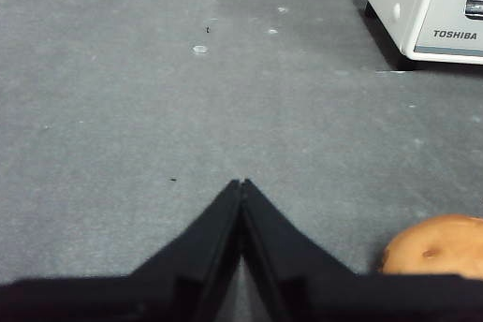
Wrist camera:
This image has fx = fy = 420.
I need to point straight at the potato. How much left/right, how much up/down?
A: 108 mm left and 57 mm down B: 108 mm right and 57 mm down C: 108 mm right and 57 mm up D: 108 mm left and 57 mm up
Answer: B: 108 mm right and 57 mm down
